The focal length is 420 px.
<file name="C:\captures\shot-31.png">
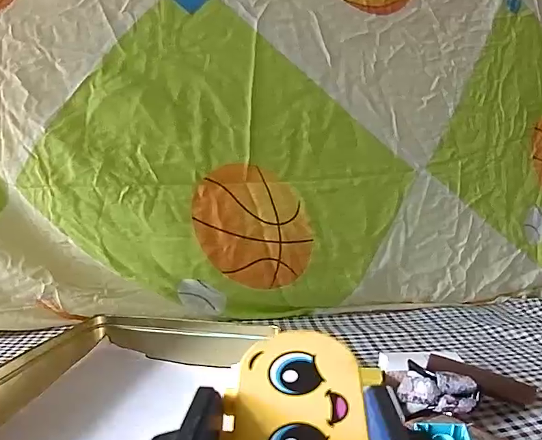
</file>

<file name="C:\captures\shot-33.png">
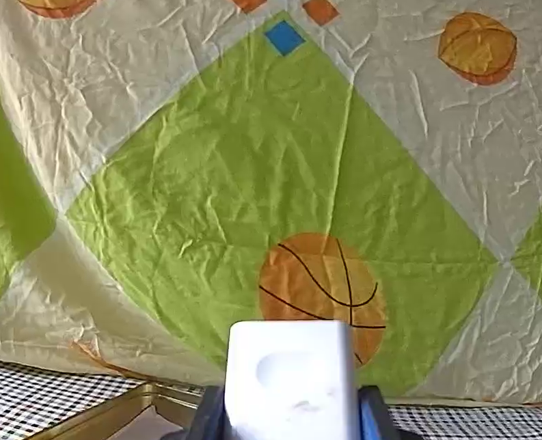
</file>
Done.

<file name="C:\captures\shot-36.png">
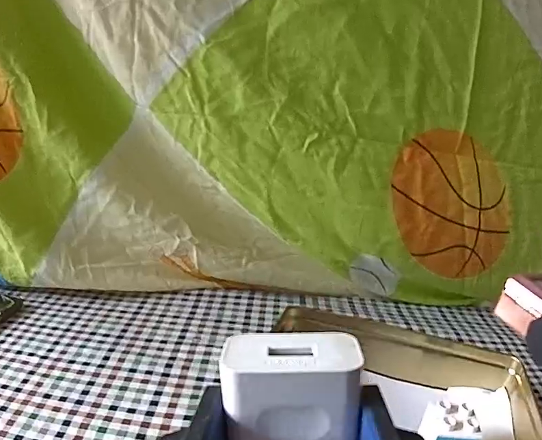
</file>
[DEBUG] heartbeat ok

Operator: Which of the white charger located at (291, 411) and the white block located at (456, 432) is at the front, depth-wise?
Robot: the white charger
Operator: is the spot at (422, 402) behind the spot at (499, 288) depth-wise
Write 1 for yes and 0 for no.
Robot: 0
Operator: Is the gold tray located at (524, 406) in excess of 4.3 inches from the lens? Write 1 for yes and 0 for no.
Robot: 1
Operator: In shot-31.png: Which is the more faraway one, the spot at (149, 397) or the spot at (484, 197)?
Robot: the spot at (484, 197)
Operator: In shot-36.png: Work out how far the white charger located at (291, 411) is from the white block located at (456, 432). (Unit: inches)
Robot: 6.5 inches
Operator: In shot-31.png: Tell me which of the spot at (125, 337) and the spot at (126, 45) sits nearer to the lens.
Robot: the spot at (125, 337)
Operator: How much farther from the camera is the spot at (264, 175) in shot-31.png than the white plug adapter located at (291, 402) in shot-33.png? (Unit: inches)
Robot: 16.8 inches
